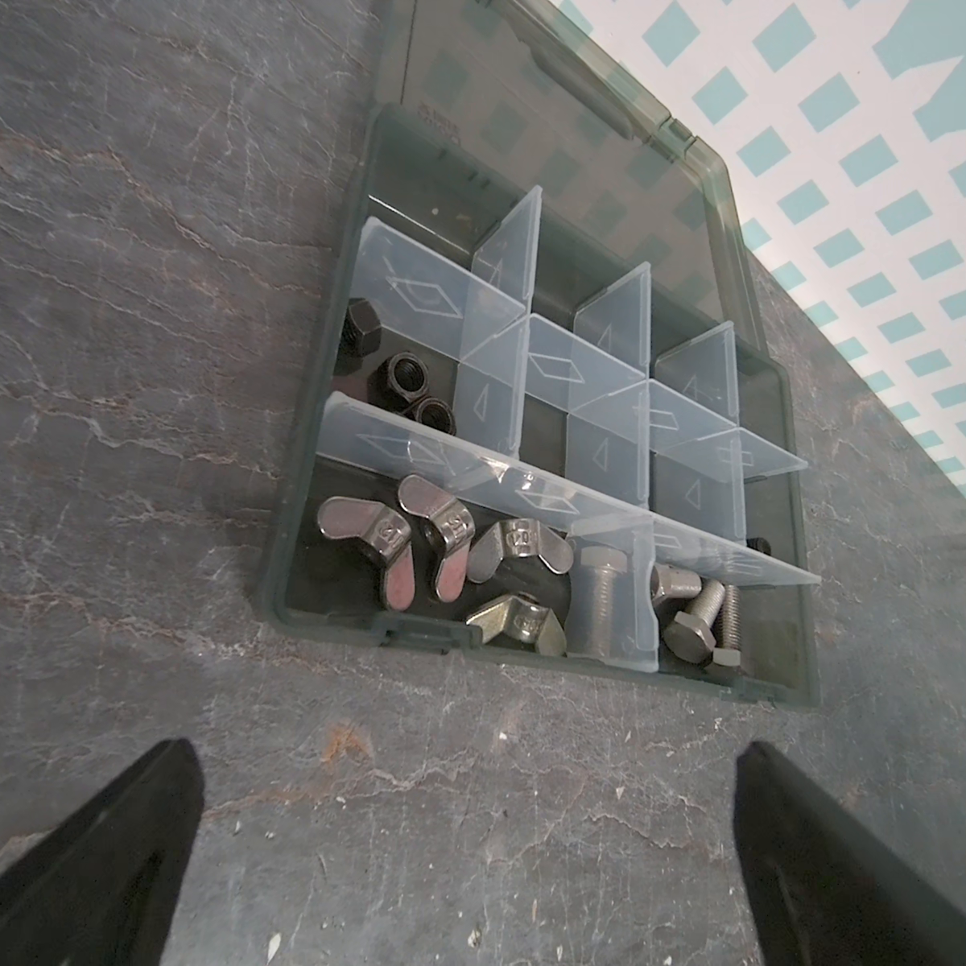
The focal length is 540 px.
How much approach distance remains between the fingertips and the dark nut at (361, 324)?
162 millimeters

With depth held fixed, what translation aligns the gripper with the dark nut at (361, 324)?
38 millimeters to the left, 37 millimeters up

